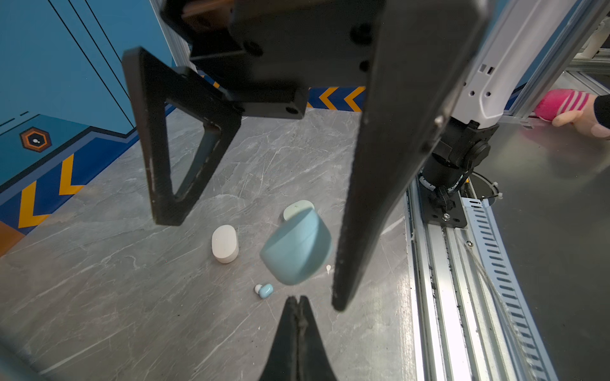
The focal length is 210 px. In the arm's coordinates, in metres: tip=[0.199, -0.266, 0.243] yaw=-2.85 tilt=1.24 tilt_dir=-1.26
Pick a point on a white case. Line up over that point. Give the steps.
White case: pixel (224, 243)
Spot straight below the gripper: (307, 373)
Offset right in the picture ≈ -0.128 m
Offset up in the picture ≈ 0.155 m
Picture right, in the arm's axes = (cos(yaw), sin(yaw)) = (cos(-2.85), sin(-2.85)) = (-0.958, -0.287)
Picture up, in the arm's axes = (-sin(yaw), cos(yaw)) = (0.287, -0.958)
Move = offset right · picture right + offset up · picture up = -0.128 · (-0.958, -0.287) + 0.155 · (0.287, -0.958) = (0.167, -0.112) m
Goal = tip + move = (0.199, -0.266) + (0.167, -0.112) = (0.366, -0.378) m
Distance to move = √(0.167² + (-0.112)²) = 0.201 m
Already lined up (within 0.02 m)? 0.201 ≥ 0.02, so no
